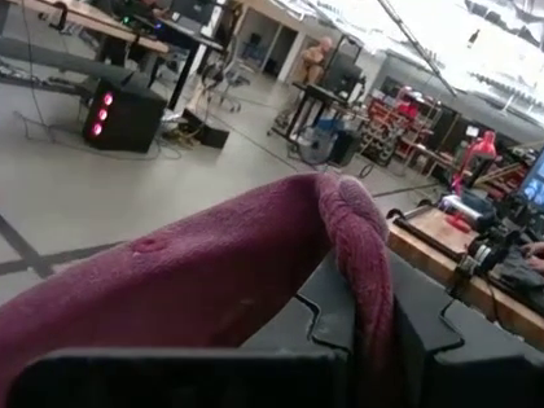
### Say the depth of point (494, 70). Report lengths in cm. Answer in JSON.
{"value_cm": 443.0}

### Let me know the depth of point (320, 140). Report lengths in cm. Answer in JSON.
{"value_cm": 555.1}

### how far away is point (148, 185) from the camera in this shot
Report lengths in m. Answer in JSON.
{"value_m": 2.970}

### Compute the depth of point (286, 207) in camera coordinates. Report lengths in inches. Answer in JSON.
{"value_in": 4.5}

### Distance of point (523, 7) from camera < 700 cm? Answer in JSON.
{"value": true}

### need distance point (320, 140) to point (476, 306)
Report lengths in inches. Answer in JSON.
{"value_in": 170.4}

